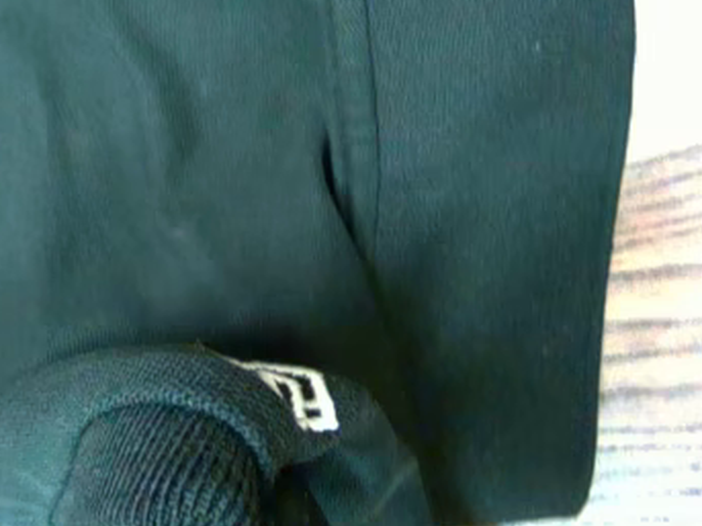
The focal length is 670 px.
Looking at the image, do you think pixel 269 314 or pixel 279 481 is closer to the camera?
pixel 279 481

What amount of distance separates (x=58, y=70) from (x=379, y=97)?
9.2 cm

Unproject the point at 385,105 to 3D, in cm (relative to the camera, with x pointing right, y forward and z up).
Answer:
(0.8, 16.2, 3.8)

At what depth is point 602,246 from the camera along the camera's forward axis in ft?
0.54

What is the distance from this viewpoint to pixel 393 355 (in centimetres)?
17.5

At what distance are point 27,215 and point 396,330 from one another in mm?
113

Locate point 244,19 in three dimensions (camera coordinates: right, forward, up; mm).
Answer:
(-27, 166, 63)

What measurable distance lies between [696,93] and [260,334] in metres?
0.12

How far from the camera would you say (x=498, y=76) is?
0.16 m

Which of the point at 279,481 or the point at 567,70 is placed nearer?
the point at 279,481

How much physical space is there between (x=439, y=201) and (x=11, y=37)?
0.13 metres

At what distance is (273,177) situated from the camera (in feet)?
0.57

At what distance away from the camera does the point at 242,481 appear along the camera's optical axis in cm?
8.1

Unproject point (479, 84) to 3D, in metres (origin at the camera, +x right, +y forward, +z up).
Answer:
(0.029, 0.159, 0.041)

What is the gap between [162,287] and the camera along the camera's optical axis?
183 mm

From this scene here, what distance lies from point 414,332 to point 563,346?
3.5 cm

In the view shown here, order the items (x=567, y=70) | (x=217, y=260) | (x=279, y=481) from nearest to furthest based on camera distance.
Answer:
1. (x=279, y=481)
2. (x=567, y=70)
3. (x=217, y=260)

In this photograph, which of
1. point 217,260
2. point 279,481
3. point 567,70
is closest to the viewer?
point 279,481

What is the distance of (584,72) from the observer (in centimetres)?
15.8

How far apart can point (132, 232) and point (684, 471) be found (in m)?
0.15

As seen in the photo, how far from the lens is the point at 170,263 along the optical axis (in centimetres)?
18.1

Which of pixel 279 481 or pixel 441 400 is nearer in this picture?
pixel 279 481

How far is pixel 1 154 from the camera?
0.19 metres
